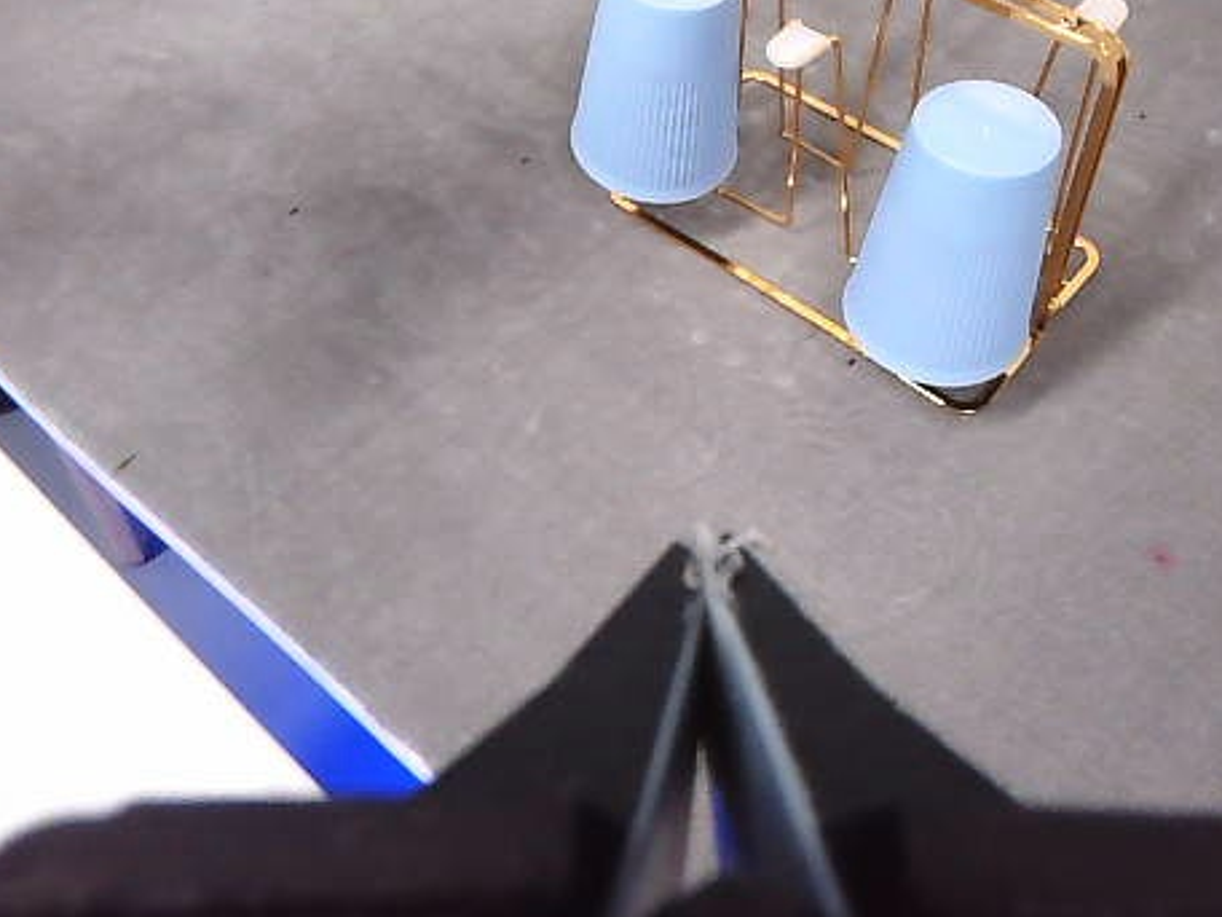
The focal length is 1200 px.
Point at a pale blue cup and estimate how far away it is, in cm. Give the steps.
Pixel: (939, 301)
Edge pixels: (911, 380), (1020, 88)
Size in the image = √((1020 - 911)² + (380 - 88)²) = 312 px
Physical size ≈ 12.5 cm
Depth = focal length · physical size / size in the image = 1200 · 12.5 / 312 = 48.1 cm
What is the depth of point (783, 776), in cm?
8.4
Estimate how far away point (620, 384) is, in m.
0.556
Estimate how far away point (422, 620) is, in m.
0.488
